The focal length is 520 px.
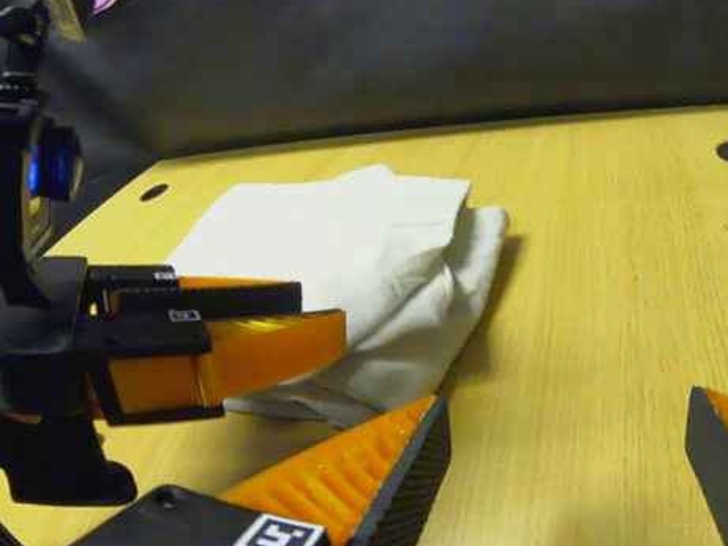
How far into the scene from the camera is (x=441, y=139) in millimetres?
638

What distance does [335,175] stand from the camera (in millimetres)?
652

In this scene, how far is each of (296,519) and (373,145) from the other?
642 mm

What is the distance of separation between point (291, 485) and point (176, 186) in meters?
0.788

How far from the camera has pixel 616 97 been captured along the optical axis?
519 mm

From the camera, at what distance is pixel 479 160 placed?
560mm

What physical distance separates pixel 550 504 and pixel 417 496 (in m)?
0.156

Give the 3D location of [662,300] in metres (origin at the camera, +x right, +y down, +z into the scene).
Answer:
(0.201, 0.027, 0.303)

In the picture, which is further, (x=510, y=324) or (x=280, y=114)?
(x=280, y=114)

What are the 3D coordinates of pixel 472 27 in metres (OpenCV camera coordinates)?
(0.111, -0.327, 0.525)

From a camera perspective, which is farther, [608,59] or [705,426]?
[608,59]

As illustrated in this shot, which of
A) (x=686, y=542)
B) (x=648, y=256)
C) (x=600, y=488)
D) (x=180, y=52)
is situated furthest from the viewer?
(x=180, y=52)

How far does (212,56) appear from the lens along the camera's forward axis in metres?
0.690

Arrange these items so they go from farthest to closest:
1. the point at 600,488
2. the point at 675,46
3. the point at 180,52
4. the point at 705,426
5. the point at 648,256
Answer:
the point at 180,52 > the point at 675,46 > the point at 648,256 > the point at 600,488 > the point at 705,426

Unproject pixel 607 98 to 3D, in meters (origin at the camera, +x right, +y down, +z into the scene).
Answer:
(0.287, -0.241, 0.526)

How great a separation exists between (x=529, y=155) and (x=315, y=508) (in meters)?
0.516

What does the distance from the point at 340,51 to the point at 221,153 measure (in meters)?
0.349

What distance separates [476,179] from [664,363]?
0.325 meters

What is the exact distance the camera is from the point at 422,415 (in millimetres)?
148

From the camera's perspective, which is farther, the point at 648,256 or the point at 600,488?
the point at 648,256

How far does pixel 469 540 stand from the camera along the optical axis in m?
0.236

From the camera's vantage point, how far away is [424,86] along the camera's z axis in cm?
61.0

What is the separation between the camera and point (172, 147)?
0.892 meters
